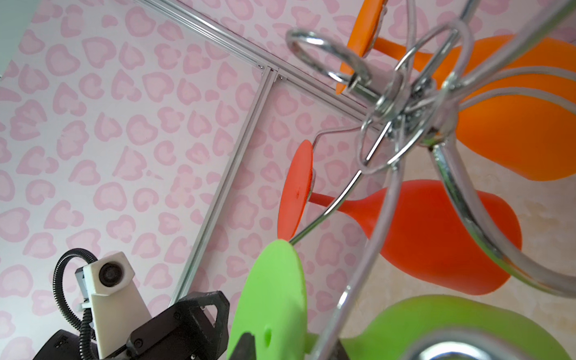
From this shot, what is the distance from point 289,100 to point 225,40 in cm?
21.9

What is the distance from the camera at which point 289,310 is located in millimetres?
86

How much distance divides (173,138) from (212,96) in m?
0.14

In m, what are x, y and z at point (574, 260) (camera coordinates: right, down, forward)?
(0.314, 0.083, 0.298)

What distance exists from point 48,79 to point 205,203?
452 mm

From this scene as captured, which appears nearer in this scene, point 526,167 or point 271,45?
point 526,167

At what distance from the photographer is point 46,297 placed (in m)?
0.60

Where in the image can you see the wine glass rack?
(403,113)

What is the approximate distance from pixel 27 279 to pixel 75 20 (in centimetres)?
57.9

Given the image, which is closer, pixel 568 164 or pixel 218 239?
pixel 568 164

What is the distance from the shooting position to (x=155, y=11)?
0.72 metres

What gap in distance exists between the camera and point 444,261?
0.20 metres

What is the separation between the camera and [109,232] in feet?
2.11

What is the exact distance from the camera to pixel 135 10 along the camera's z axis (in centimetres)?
70.7

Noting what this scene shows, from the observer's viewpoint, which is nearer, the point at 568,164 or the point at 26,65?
the point at 568,164

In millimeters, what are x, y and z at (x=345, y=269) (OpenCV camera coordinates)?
(162, 241, 770)

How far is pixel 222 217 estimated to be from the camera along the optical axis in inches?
27.93

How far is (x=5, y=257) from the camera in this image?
588mm
